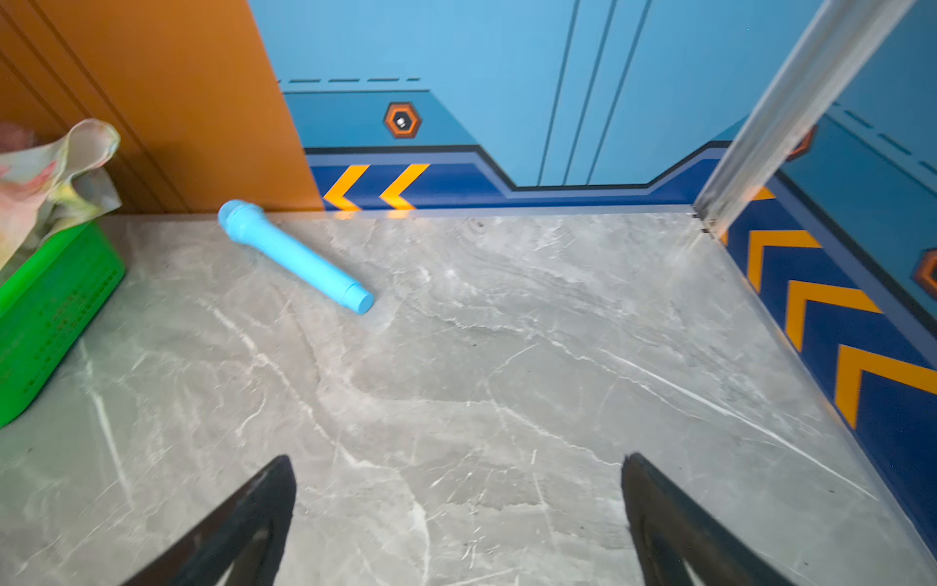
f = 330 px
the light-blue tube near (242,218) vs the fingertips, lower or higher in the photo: higher
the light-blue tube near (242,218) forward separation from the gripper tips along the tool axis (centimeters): 33.0
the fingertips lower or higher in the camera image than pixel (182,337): lower
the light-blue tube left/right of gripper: left
